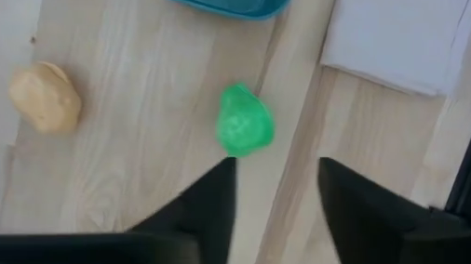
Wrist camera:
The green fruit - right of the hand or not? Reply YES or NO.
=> NO
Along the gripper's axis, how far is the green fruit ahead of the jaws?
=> 12.5 centimetres
